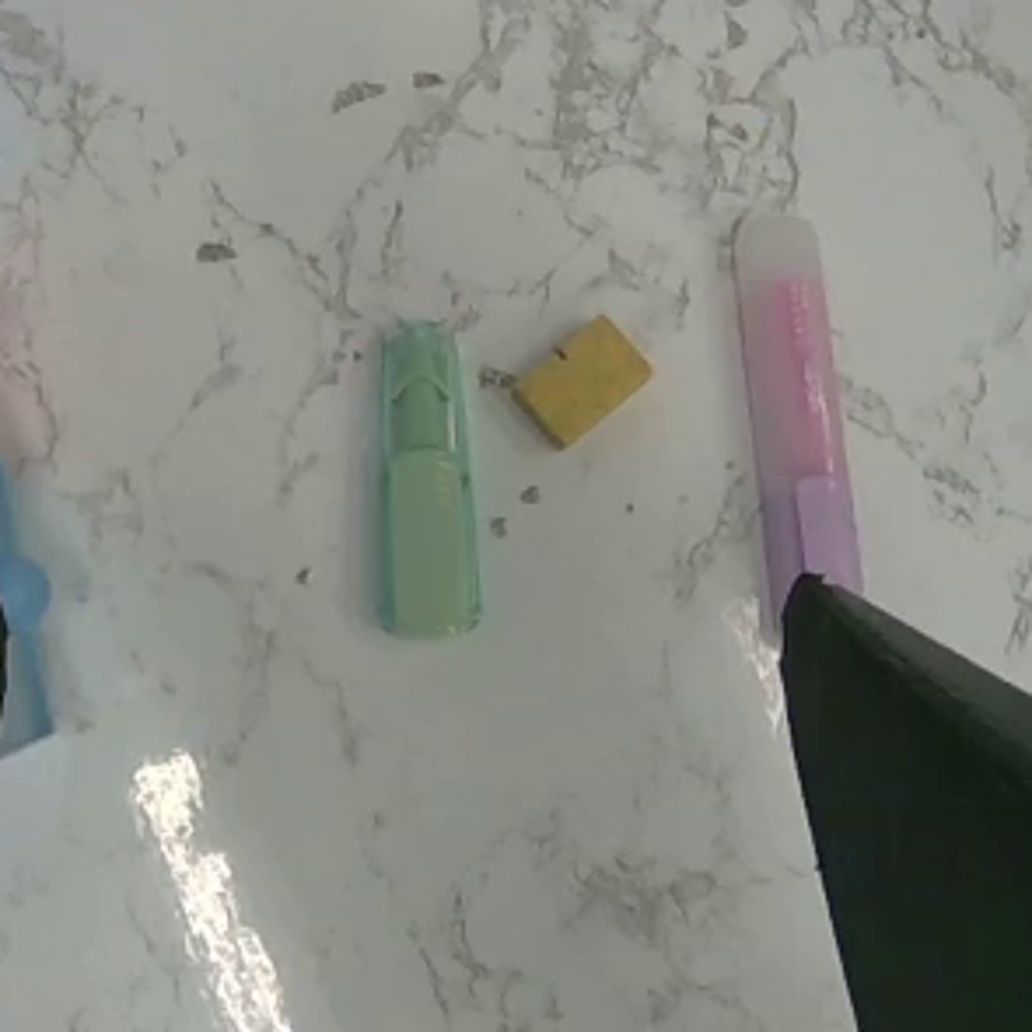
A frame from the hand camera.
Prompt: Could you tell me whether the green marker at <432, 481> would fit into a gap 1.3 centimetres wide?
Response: no

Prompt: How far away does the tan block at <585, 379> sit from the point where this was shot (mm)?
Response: 369 millimetres

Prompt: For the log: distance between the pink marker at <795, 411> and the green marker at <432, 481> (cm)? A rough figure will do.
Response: 10 centimetres

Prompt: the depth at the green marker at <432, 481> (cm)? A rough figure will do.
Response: 36 centimetres

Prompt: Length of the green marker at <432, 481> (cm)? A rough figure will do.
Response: 8 centimetres

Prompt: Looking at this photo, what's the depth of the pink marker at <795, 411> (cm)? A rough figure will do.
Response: 38 centimetres

